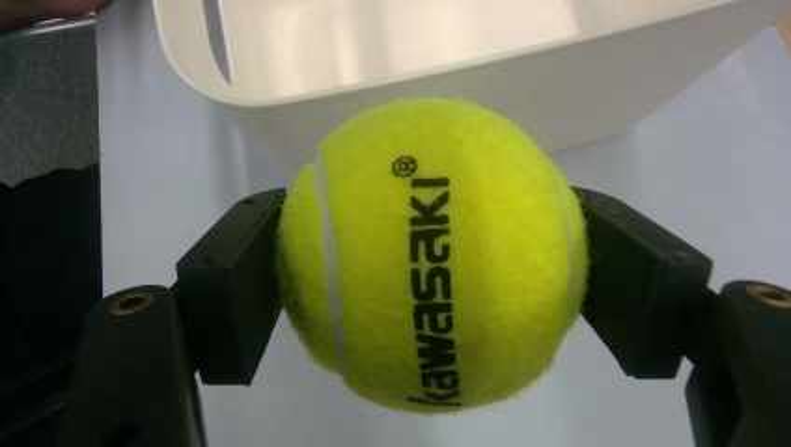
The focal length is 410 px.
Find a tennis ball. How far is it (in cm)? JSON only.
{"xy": [431, 256], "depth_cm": 6.9}
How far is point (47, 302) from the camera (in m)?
0.367
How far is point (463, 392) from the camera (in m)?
0.076
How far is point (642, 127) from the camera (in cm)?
28.1
